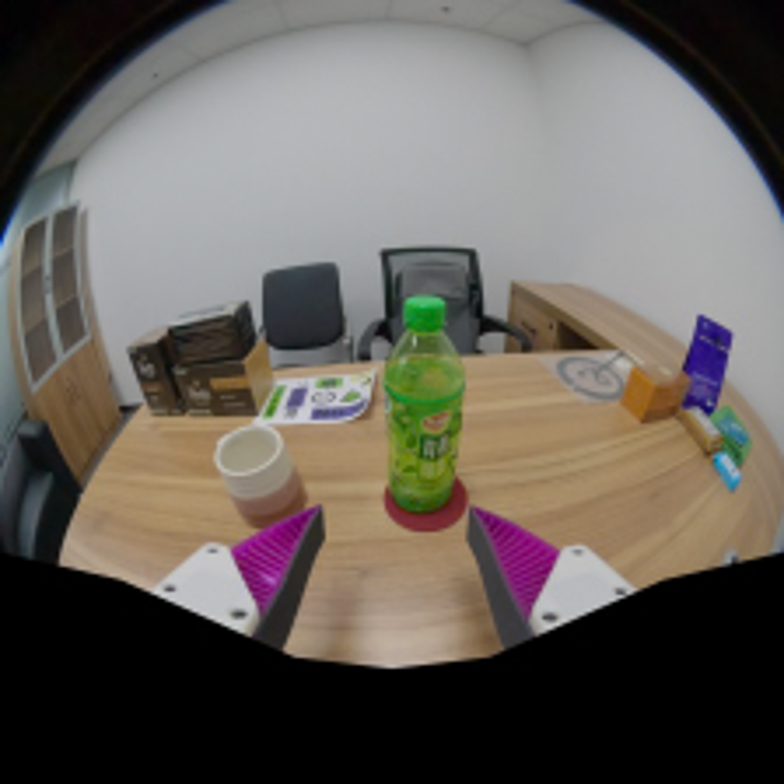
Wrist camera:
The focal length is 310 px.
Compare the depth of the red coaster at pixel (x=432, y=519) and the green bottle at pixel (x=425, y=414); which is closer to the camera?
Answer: The green bottle is the nearer one.
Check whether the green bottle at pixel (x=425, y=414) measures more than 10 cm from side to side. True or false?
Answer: False
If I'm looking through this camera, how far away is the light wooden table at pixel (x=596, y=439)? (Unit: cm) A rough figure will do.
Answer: That's 36 cm.
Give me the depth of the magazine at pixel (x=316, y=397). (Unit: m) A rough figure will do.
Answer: Depth: 0.49 m.
